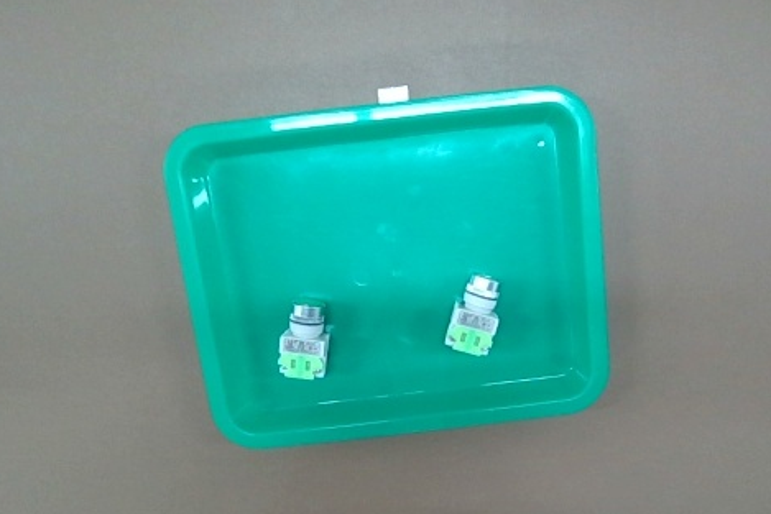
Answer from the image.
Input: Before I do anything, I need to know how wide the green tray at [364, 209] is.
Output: approximately 32.8 cm
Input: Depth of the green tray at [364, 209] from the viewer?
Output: approximately 52.0 cm
